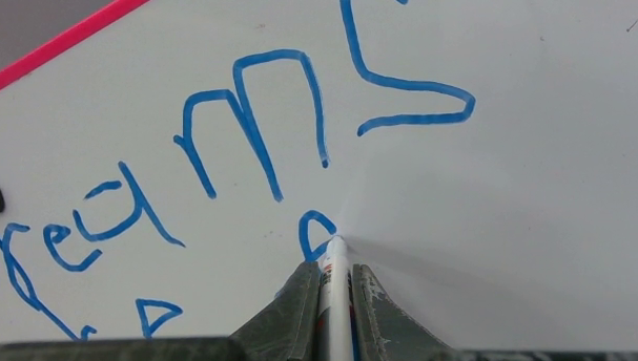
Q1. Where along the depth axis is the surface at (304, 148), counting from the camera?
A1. Close to 17.5 centimetres.

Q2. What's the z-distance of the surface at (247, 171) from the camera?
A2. That's 18.2 centimetres.

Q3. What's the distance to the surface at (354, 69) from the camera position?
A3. 16.2 centimetres or so.

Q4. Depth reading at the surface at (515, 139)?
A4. Depth: 16.0 centimetres.

